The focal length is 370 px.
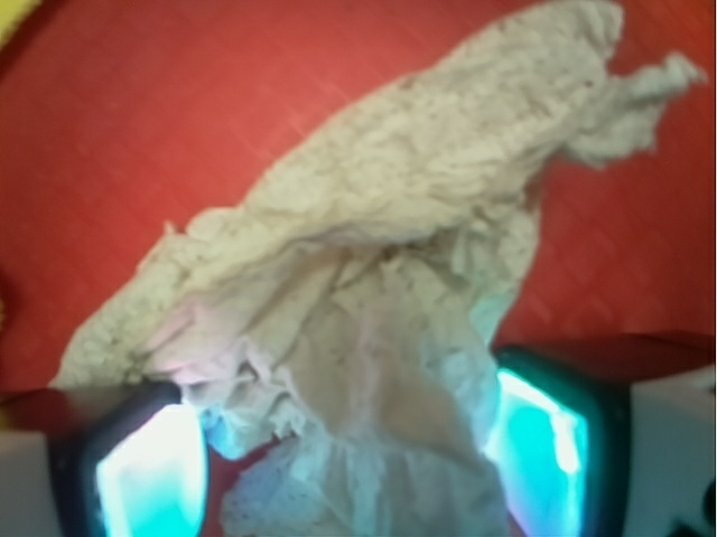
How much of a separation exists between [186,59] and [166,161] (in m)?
0.021

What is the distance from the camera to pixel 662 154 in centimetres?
7.0

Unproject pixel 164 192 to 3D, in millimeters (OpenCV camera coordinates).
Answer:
(-35, -16, 73)

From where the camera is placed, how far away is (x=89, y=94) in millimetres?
72

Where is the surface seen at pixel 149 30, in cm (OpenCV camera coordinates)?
(-3.9, -5.0, 7.1)

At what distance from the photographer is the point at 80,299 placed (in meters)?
0.075

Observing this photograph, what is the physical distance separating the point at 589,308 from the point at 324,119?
65 millimetres

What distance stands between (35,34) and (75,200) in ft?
0.130

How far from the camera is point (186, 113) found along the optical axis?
0.236 ft

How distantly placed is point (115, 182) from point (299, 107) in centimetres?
4.0

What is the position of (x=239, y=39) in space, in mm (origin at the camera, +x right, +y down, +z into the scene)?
(-20, -47, 71)

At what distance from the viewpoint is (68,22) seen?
7.1cm

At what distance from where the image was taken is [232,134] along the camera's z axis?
0.072m

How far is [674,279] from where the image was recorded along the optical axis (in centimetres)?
7.0

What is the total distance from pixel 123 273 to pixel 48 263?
1.8cm

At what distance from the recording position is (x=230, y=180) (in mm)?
72

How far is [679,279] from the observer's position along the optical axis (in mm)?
70
